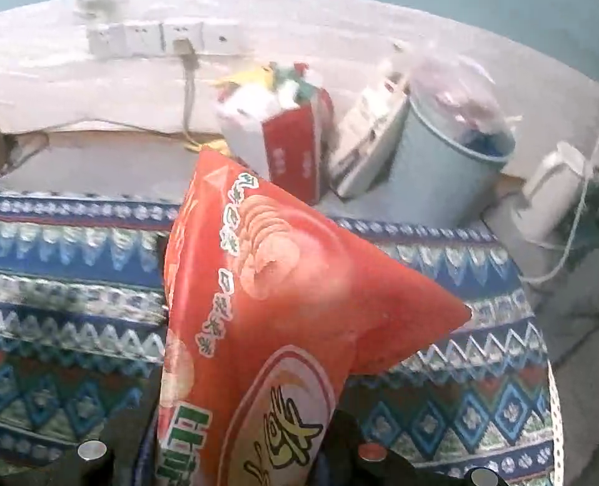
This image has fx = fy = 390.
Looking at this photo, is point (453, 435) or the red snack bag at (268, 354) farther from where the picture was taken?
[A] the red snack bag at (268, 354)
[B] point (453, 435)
[B]
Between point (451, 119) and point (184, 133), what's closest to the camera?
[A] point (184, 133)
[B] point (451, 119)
[B]
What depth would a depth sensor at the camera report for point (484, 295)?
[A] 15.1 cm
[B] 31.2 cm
[B]
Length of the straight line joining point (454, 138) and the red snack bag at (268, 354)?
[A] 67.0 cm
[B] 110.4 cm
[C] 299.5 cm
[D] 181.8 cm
[A]
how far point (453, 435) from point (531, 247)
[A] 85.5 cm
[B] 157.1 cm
[A]
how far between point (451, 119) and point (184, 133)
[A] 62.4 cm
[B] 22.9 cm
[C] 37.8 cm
[A]
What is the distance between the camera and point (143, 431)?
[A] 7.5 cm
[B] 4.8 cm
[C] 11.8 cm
[A]
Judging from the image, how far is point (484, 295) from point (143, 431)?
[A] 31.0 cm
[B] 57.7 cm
[A]
